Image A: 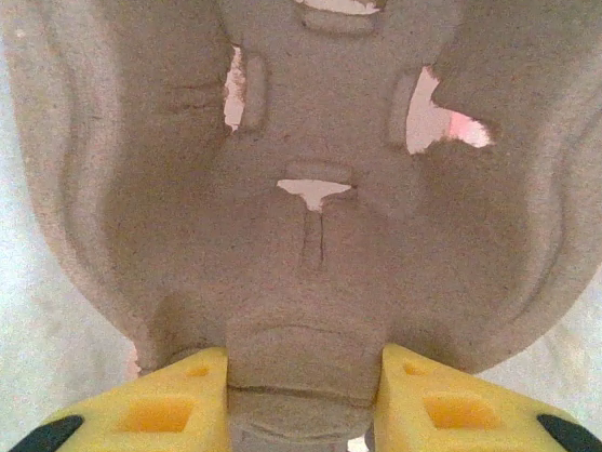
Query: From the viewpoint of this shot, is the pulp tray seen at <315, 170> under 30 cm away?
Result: Yes
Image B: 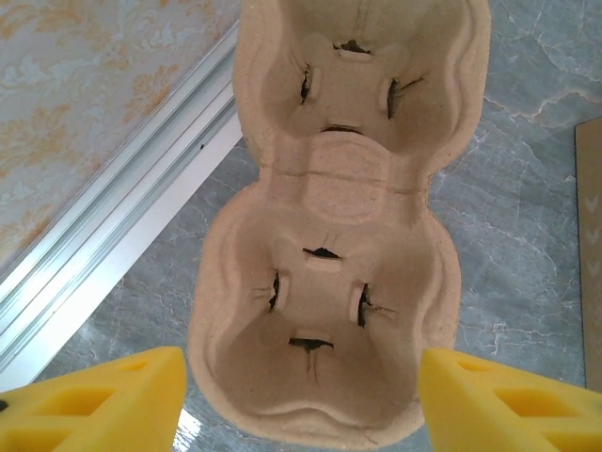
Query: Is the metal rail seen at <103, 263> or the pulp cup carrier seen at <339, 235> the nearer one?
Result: The pulp cup carrier
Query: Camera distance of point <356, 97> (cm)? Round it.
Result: ~19 cm
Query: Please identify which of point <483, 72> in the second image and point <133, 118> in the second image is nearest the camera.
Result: Point <483, 72> in the second image
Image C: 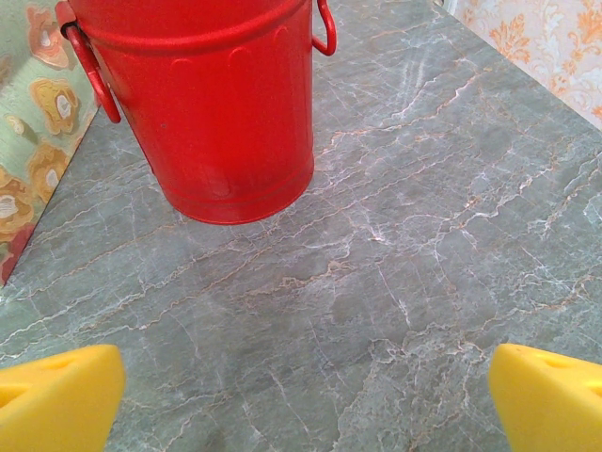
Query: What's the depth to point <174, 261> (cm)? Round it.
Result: ~18 cm
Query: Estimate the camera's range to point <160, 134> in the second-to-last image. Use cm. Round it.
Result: ~28 cm
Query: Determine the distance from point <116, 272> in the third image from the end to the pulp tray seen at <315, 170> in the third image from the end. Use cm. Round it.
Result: ~6 cm
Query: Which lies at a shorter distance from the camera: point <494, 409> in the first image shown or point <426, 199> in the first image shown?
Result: Point <494, 409> in the first image shown
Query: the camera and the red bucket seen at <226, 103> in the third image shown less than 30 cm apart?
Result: Yes
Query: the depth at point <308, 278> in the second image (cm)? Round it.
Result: ~19 cm
